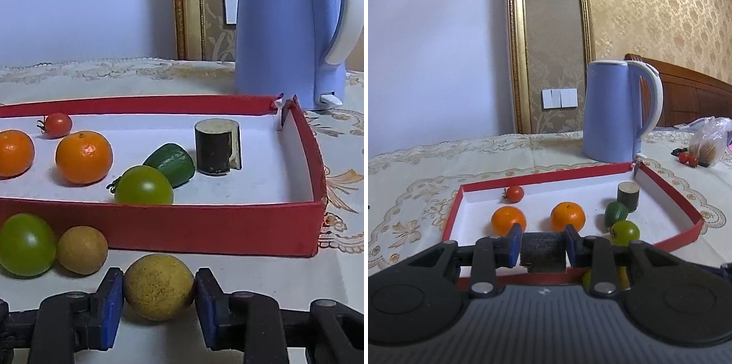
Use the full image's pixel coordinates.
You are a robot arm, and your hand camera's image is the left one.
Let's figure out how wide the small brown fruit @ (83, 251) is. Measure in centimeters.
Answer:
2.6 cm
